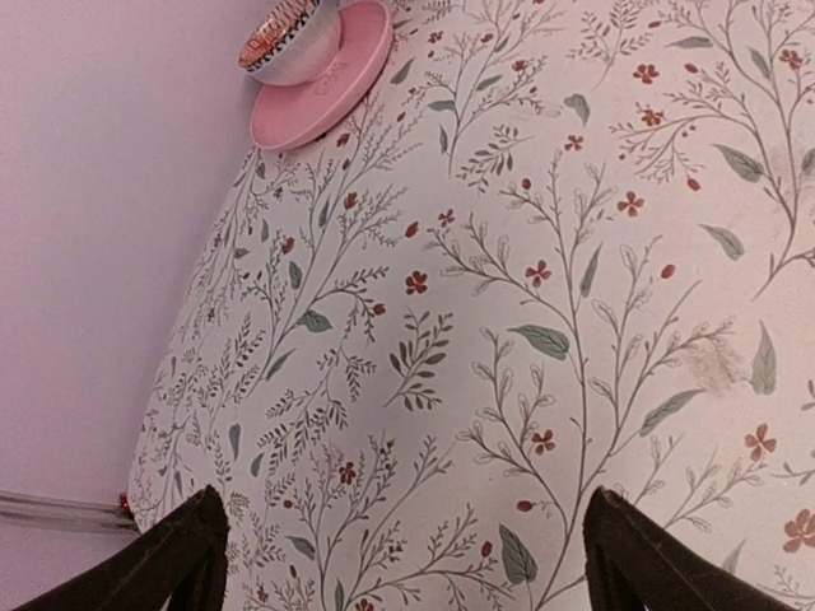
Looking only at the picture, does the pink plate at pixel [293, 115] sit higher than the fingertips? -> Yes.
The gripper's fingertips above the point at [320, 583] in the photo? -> Yes.
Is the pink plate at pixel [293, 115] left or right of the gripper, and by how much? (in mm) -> 119 millimeters to the left.
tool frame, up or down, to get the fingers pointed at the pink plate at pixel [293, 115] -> Up.
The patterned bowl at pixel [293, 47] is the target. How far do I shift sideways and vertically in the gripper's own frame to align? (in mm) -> 109 millimeters to the left; 151 millimeters up.
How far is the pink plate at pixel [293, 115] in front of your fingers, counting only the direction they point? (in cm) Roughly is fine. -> 40 centimeters.
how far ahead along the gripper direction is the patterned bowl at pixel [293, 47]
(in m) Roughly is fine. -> 0.37 meters.
